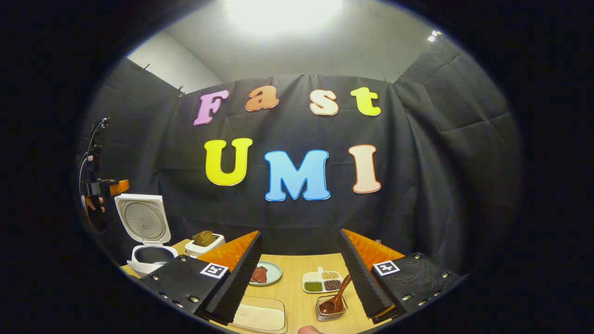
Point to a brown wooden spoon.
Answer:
(336, 297)

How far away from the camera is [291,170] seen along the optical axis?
784 millimetres

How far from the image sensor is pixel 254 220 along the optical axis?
74.4cm

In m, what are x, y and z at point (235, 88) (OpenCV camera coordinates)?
(-0.455, -0.657, 0.872)

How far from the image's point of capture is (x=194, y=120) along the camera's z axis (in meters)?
0.81

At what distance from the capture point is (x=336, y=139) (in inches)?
32.40

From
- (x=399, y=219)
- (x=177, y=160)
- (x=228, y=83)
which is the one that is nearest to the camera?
(x=399, y=219)

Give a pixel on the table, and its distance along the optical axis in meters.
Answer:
(297, 264), 0.556 meters

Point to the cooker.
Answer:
(139, 265)

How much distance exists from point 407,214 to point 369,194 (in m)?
0.28

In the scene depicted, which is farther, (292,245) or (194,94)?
(194,94)

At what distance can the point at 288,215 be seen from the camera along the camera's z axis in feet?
2.45

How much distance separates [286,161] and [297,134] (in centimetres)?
18.7

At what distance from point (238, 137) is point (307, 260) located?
833mm

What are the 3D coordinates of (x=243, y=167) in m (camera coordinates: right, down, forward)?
(-0.296, -0.006, 0.781)

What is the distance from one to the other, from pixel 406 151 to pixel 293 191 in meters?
0.73

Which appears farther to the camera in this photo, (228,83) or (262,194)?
(228,83)

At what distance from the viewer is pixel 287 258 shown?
2.019 feet

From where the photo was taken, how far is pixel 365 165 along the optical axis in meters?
0.79

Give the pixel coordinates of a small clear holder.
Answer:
(320, 316)

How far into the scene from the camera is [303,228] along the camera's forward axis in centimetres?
73.5
